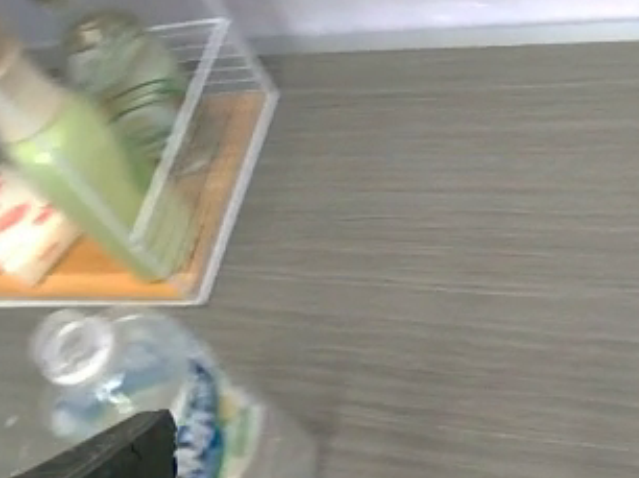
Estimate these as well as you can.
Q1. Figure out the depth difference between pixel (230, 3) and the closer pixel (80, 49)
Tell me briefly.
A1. With pixel (80, 49) set to zero depth, pixel (230, 3) sits at 0.168m.

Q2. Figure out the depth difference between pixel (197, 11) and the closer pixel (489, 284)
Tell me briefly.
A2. With pixel (489, 284) set to zero depth, pixel (197, 11) sits at 0.260m.

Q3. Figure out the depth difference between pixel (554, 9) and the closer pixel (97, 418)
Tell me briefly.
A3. With pixel (97, 418) set to zero depth, pixel (554, 9) sits at 0.259m.

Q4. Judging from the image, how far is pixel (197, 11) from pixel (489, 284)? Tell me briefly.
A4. A string stretched from pixel (197, 11) to pixel (489, 284) would measure 0.403m.

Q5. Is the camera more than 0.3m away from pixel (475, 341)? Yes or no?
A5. Yes.

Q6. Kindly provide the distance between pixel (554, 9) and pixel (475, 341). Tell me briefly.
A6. Pixel (554, 9) and pixel (475, 341) are 0.284m apart.

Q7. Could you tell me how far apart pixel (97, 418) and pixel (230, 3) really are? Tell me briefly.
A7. The distance from pixel (97, 418) to pixel (230, 3) is 0.471m.

